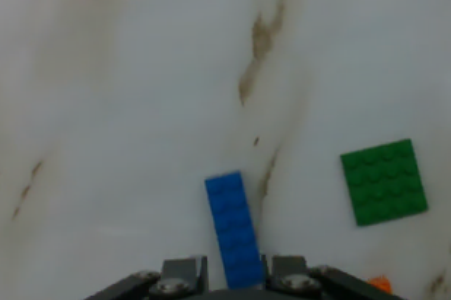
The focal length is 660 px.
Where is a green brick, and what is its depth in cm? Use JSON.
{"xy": [380, 169], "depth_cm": 29.1}
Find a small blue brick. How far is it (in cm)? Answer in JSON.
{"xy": [234, 227], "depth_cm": 28.3}
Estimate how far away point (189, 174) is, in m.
0.291
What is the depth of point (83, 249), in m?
0.289
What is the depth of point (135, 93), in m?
0.291
